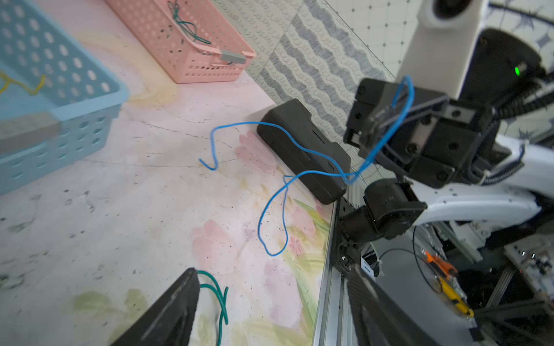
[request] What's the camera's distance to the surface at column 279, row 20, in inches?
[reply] 22.6 inches
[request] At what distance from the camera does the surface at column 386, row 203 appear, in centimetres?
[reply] 31.9 centimetres
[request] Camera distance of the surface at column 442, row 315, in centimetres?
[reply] 44.6 centimetres
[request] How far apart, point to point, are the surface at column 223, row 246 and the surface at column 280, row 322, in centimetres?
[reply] 10.8 centimetres
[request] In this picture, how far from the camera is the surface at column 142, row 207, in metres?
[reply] 0.211 metres
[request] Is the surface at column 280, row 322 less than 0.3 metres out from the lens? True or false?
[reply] true
